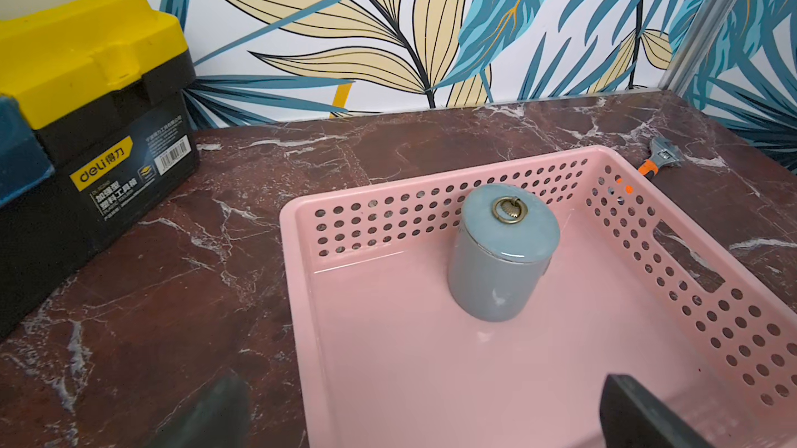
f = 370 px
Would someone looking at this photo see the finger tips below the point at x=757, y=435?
No.

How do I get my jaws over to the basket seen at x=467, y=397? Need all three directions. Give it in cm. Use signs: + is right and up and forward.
(3.4, -17.6, 12.0)

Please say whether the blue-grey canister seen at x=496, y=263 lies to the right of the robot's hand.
Yes.

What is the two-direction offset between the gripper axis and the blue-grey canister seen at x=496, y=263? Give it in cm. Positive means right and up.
(5.5, -9.1)

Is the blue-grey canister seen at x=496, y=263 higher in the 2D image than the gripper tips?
Yes.

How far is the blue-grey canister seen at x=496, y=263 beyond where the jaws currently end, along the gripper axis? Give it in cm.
16.1

